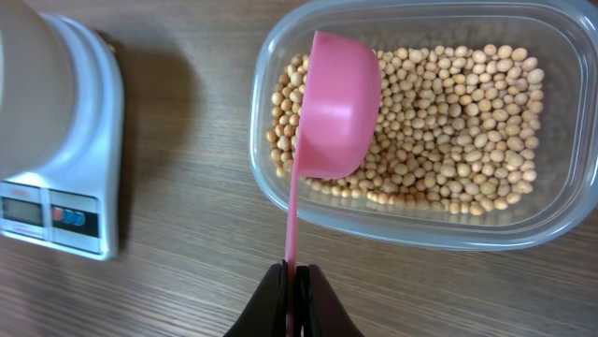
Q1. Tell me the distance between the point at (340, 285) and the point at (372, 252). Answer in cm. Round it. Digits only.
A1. 4

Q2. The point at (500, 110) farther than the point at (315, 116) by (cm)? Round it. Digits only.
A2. 4

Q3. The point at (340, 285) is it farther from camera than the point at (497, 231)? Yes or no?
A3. yes

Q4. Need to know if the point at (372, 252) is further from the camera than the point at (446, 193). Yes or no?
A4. yes

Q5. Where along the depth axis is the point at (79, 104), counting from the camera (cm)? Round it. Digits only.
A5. 25

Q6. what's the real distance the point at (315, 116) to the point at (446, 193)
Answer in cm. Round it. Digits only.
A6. 9

